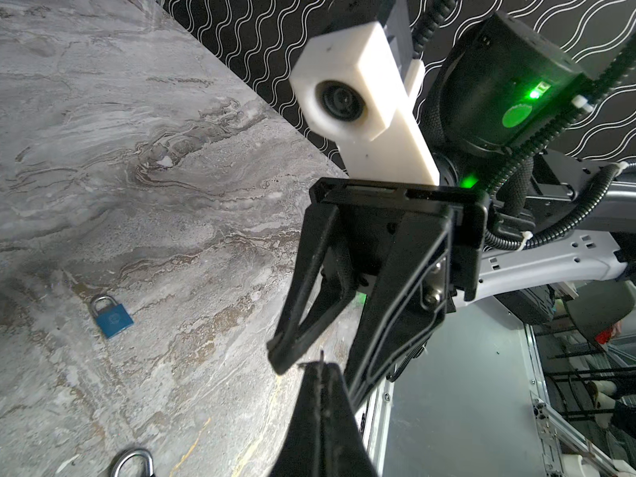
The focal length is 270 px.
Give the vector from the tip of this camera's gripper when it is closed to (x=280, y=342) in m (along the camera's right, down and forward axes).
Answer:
(-0.019, -0.003, 0.025)

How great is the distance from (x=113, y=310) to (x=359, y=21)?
339 mm

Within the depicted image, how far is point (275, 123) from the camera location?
58.5 centimetres

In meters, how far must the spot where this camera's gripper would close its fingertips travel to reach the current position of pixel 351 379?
0.01

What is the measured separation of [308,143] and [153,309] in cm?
44.2

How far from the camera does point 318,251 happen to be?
0.14 m

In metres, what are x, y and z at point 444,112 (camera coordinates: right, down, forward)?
(0.080, -0.075, 0.163)

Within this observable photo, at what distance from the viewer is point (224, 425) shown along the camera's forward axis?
31.0 cm

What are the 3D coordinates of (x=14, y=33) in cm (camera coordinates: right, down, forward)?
(-42.4, -26.7, 36.9)

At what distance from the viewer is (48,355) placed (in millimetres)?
262

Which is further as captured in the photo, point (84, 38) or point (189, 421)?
point (84, 38)

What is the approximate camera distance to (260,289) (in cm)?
40.1

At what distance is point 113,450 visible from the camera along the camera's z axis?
0.851ft

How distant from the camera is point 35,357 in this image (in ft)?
0.84

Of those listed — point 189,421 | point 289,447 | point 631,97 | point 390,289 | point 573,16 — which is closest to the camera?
point 289,447

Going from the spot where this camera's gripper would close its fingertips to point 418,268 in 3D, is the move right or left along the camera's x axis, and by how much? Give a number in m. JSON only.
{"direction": "right", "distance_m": 0.040}

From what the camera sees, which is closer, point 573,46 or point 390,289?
point 390,289

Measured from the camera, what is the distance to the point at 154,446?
27.5 centimetres

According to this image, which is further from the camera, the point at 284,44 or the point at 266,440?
the point at 284,44

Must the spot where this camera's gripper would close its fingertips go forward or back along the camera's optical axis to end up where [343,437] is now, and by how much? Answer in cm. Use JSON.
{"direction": "back", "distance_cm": 3.3}

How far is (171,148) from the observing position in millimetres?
422

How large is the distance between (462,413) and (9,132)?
77.8cm

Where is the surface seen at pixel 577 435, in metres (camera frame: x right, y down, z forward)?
(0.637, 0.450, 0.660)

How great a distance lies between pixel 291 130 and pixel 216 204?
0.899 feet

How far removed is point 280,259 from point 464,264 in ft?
1.08

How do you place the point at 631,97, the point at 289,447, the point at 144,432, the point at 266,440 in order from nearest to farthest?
the point at 289,447 → the point at 144,432 → the point at 266,440 → the point at 631,97
